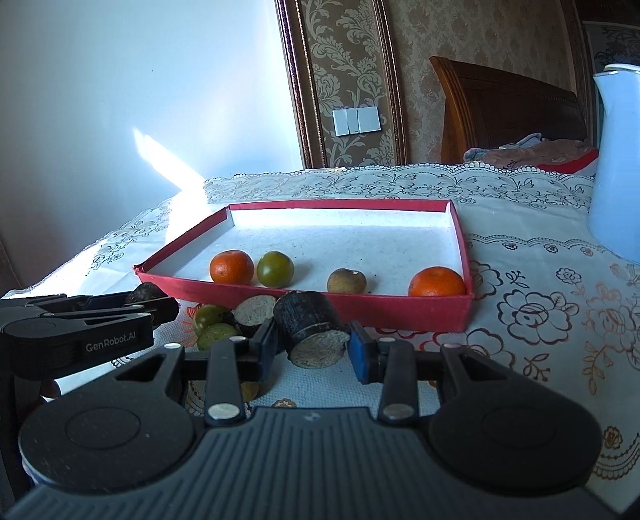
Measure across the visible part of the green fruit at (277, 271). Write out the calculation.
Actual size ≈ 3.4 cm
Endpoints: (258, 262), (291, 278)
Size in pixels = sqrt((291 - 258)^2 + (278 - 262)^2) = 37 px
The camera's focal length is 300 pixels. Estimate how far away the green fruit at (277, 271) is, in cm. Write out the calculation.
Distance from the camera = focal length * actual size / size in pixels = 300 * 3.4 / 37 = 27.6 cm
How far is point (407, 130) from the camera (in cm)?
106.6
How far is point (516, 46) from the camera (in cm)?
110.5
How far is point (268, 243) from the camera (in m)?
0.37
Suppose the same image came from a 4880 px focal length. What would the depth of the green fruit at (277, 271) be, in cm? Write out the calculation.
Distance from the camera = focal length * actual size / size in pixels = 4880 * 3.4 / 37 = 448.4 cm
